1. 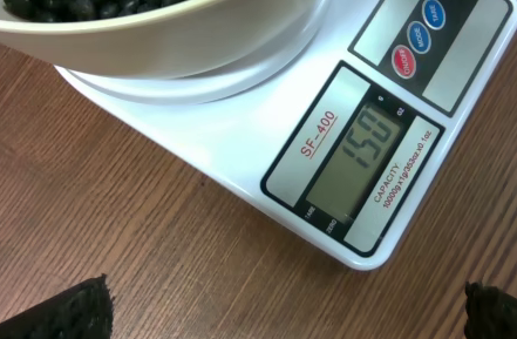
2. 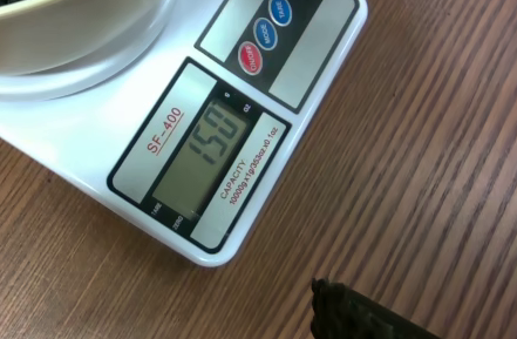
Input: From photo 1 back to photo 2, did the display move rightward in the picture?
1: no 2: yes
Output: 1
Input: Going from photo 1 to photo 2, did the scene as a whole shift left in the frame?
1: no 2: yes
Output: 2
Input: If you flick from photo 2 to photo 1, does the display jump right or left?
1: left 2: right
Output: 2
